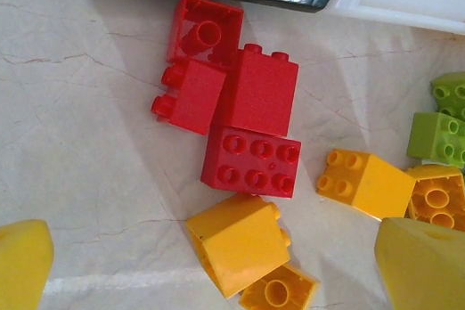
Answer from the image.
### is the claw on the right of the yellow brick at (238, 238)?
no

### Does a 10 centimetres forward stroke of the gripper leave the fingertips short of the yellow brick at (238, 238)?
no

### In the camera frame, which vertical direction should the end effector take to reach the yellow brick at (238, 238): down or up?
down

